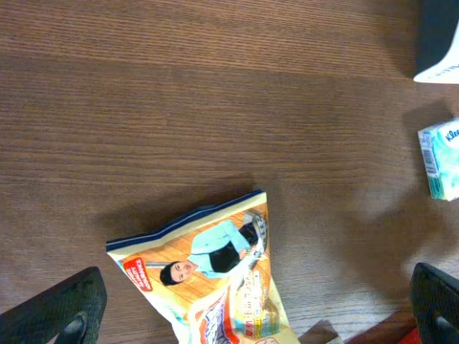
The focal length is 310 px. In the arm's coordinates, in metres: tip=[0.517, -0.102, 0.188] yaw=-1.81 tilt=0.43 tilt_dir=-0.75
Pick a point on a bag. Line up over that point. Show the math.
Bag: at (194, 264)
Where the gripper would land: (212, 191)
Offset right in the image ~ -0.017 m
Offset up in the image ~ -0.052 m
Image right, in the arm's axes = (cos(yaw), sin(yaw)) = (cos(-1.81), sin(-1.81)) = (-0.237, -0.972)
Image up, in the arm's axes = (-sin(yaw), cos(yaw)) = (0.972, -0.237)
Move = offset right * image right + offset up * image up = -0.017 * (-0.237, -0.972) + (-0.052) * (0.972, -0.237) = (-0.047, 0.029) m
New position = tip + move = (0.517, -0.102) + (-0.047, 0.029) = (0.470, -0.073) m
Distance to move = sqrt((-0.047)**2 + 0.029**2) = 0.055 m
Lined up before moving (within 0.02 m)? 0.055 >= 0.02, so no
